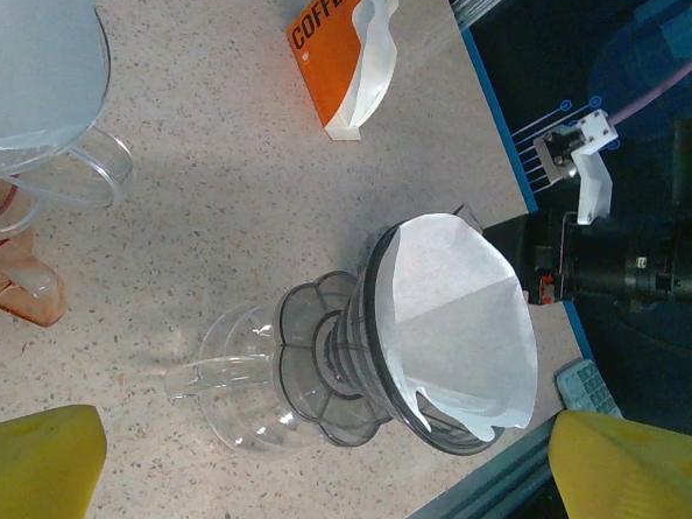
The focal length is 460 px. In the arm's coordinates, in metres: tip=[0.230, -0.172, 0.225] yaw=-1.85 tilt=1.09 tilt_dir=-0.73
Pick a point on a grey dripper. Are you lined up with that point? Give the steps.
Grey dripper: pixel (383, 372)
Spot straight below the gripper: (75, 462)
Gap right in the picture ≈ 0.059 m
Gap up in the picture ≈ 0.027 m
Picture right, in the arm's axes = (cos(yaw), sin(yaw)) = (cos(-1.85), sin(-1.85)) = (-0.276, -0.961)
Picture up, in the arm's axes = (-sin(yaw), cos(yaw)) = (0.961, -0.276)
Move = gap right * picture right + gap up * picture up = 0.059 * (-0.276, -0.961) + 0.027 * (0.961, -0.276) = (0.010, -0.064) m
Goal = tip + move = (0.230, -0.172) + (0.010, -0.064) = (0.240, -0.236) m
Distance to move = sqrt(0.010^2 + (-0.064)^2) = 0.065 m
Lined up (within 0.02 m)? 0.065 >= 0.02, so no
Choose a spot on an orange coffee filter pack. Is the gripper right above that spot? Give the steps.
Orange coffee filter pack: pixel (343, 57)
Spot straight below the gripper: (75, 462)
Gap right in the picture ≈ 0.141 m
Gap up in the picture ≈ 0.355 m
Picture right, in the arm's axes = (cos(yaw), sin(yaw)) = (cos(-1.85), sin(-1.85)) = (-0.276, -0.961)
Picture up, in the arm's axes = (-sin(yaw), cos(yaw)) = (0.961, -0.276)
Move = gap right * picture right + gap up * picture up = 0.141 * (-0.276, -0.961) + 0.355 * (0.961, -0.276) = (0.302, -0.233) m
Goal = tip + move = (0.230, -0.172) + (0.302, -0.233) = (0.532, -0.405) m
Distance to move = sqrt(0.302^2 + (-0.233)^2) = 0.381 m
Lined up (within 0.02 m)? 0.381 >= 0.02, so no
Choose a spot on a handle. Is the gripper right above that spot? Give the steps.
Handle: pixel (226, 378)
Spot straight below the gripper: (75, 462)
Gap right in the picture ≈ 0.085 m
Gap up in the picture ≈ 0.057 m
Picture right, in the arm's axes = (cos(yaw), sin(yaw)) = (cos(-1.85), sin(-1.85)) = (-0.276, -0.961)
Picture up, in the arm's axes = (-sin(yaw), cos(yaw)) = (0.961, -0.276)
Move = gap right * picture right + gap up * picture up = 0.085 * (-0.276, -0.961) + 0.057 * (0.961, -0.276) = (0.031, -0.097) m
Goal = tip + move = (0.230, -0.172) + (0.031, -0.097) = (0.261, -0.269) m
Distance to move = sqrt(0.031^2 + (-0.097)^2) = 0.102 m
Lined up (within 0.02 m)? 0.102 >= 0.02, so no
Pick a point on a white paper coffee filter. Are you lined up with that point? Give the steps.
White paper coffee filter: pixel (459, 325)
Spot straight below the gripper: (75, 462)
Gap right in the picture ≈ 0.118 m
Gap up in the picture ≈ 0.059 m
Picture right, in the arm's axes = (cos(yaw), sin(yaw)) = (cos(-1.85), sin(-1.85)) = (-0.276, -0.961)
Picture up, in the arm's axes = (-sin(yaw), cos(yaw)) = (0.961, -0.276)
Move = gap right * picture right + gap up * picture up = 0.118 * (-0.276, -0.961) + 0.059 * (0.961, -0.276) = (0.024, -0.130) m
Goal = tip + move = (0.230, -0.172) + (0.024, -0.130) = (0.254, -0.302) m
Distance to move = sqrt(0.024^2 + (-0.130)^2) = 0.132 m
Lined up (within 0.02 m)? 0.132 >= 0.02, so no
